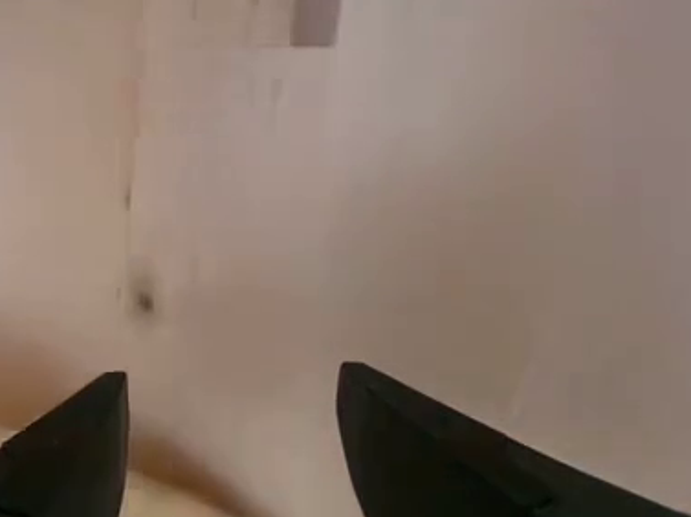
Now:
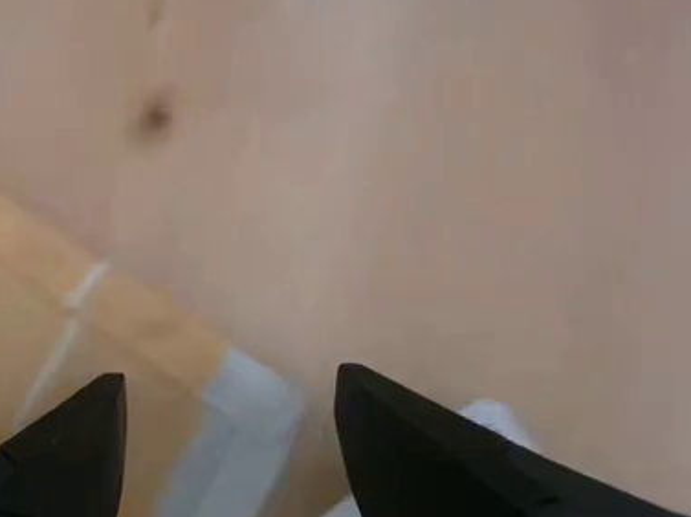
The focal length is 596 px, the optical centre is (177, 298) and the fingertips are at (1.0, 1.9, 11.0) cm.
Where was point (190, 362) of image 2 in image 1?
out of view
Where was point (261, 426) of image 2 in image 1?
out of view
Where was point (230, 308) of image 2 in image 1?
[233, 478]
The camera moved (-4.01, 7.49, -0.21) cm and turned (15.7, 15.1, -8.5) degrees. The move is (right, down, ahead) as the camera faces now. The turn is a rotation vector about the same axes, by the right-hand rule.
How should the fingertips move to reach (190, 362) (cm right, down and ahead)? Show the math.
Match in image 1: out of view, so can't triangulate
Estimated depth ≈ 11.5 cm
Right of the camera = (x − centre x) × depth ÷ focal length = (190 − 177) × 11.5 ÷ 596 = 0.3 cm
Down from the camera = (y − centre y) × depth ÷ focal length = (362 − 298) × 11.5 ÷ 596 = 1.2 cm
Offset = (right, down, depth) − fingertips = (0.3, 1.2, 11.5) − (1.0, 1.9, 11.0) = (-0.7, -0.7, 0.5) cm
Is that point where the fingertips would close? maybe
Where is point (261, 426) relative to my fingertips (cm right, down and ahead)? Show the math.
Match in image 1: out of view, so can't triangulate
Estimated depth ≈ 11.3 cm
Right of the camera = (x − centre x) × depth ÷ focal length = (261 − 177) × 11.3 ÷ 596 = 1.6 cm
Down from the camera = (y − centre y) × depth ÷ focal length = (426 − 298) × 11.3 ÷ 596 = 2.4 cm
Offset = (right, down, depth) − fingertips = (1.6, 2.4, 11.3) − (1.0, 1.9, 11.0) = (0.6, 0.5, 0.3) cm
Is that point where the fingertips would close? yes
